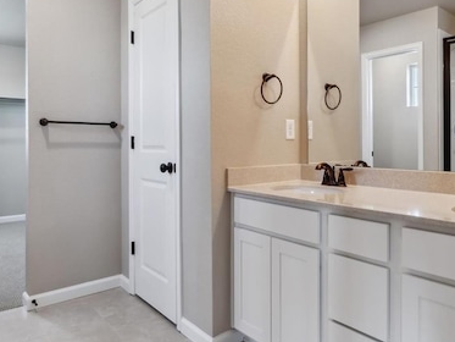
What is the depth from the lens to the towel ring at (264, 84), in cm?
216.6
